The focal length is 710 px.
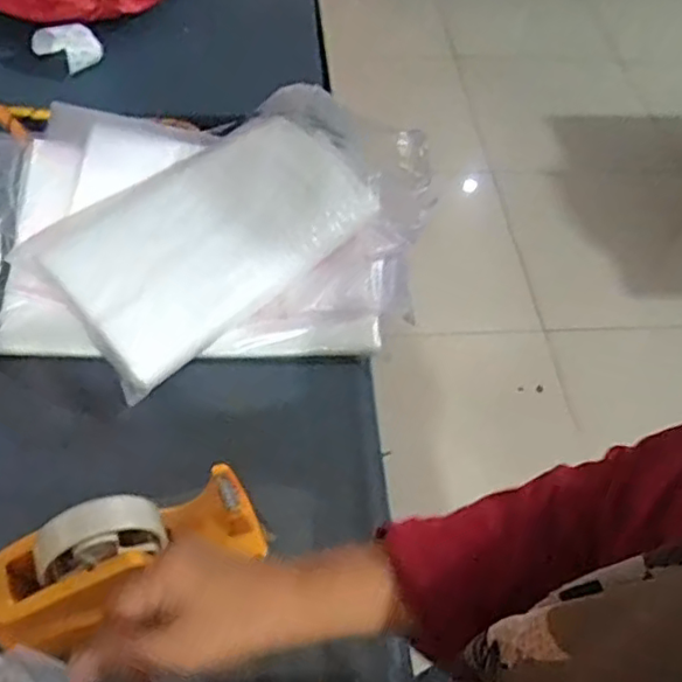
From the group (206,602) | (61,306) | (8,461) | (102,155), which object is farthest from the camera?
(102,155)

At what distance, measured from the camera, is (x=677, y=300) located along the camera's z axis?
185.9cm

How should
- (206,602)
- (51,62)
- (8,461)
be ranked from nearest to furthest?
(206,602)
(8,461)
(51,62)

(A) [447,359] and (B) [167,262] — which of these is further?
(A) [447,359]

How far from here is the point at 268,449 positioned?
0.643 m

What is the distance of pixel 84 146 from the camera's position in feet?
2.498

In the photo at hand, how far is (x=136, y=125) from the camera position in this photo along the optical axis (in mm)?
774

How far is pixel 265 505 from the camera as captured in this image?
615 mm

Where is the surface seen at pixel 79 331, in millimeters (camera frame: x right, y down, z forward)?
(-250, -9, 681)

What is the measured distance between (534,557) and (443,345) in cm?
143.0

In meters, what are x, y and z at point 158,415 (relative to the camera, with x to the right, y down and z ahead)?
(-0.164, 0.067, 0.637)

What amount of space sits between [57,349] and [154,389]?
115 millimetres

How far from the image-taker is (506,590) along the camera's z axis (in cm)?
36.4

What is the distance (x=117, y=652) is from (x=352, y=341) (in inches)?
15.56

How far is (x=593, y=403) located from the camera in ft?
6.446

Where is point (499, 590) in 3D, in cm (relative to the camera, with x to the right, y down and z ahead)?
(8.2, 12.9, 36.5)

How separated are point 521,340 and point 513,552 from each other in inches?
59.86

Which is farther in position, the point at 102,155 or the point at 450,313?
the point at 450,313

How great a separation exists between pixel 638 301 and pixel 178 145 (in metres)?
1.412

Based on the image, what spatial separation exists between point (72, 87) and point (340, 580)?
89.5cm

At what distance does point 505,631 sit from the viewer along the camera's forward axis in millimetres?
295

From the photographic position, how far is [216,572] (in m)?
0.377

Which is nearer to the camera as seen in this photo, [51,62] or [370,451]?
[370,451]
